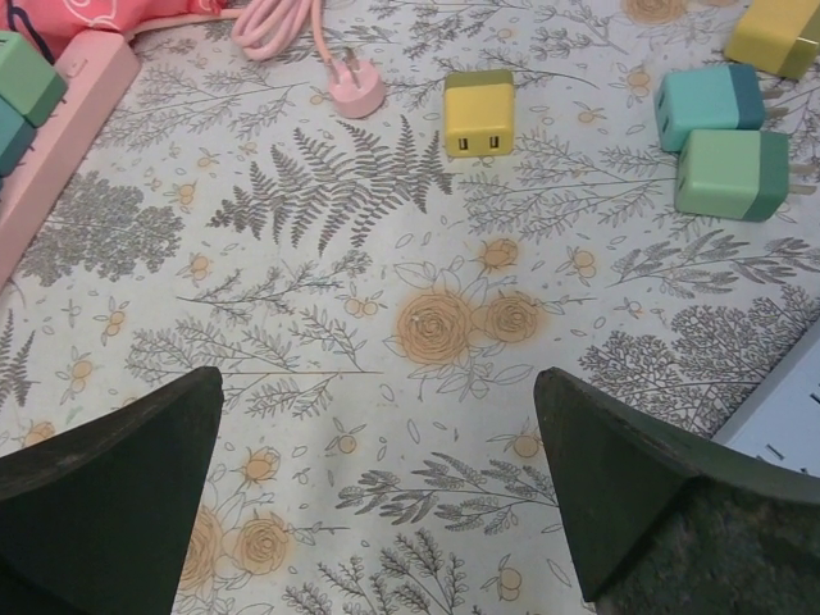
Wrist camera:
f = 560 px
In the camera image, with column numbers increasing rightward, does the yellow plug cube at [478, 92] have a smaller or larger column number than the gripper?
Larger.
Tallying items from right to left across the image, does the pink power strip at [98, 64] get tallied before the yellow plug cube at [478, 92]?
No.
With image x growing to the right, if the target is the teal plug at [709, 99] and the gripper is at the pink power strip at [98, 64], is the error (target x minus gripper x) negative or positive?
Positive.
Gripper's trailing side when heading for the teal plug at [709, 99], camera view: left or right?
Left.
